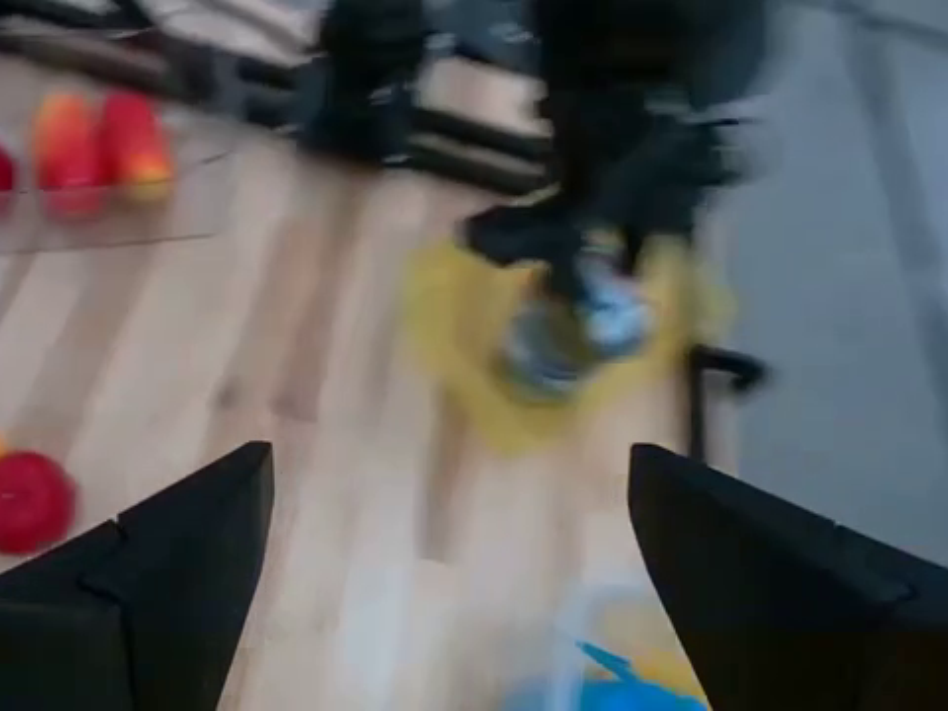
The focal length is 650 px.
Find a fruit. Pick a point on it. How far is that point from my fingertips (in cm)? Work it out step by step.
Where the fingertips would meet: pixel (456, 469), depth ≈ 10.9 cm
Fruit: pixel (20, 496), depth ≈ 40.1 cm
Forward = object depth - fingertip depth = 40.1 - 10.9 = 29.2 cm
Right of the fingertips ≈ -24.5 cm
Down from the fingertips ≈ 6.8 cm
Total distance = √(forward² + right² + down²) = √(29.2² + (-24.5)² + 6.8²) = 38.7 cm
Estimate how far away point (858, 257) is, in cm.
201.8
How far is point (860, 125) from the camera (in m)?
2.325
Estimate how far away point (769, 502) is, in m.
0.081
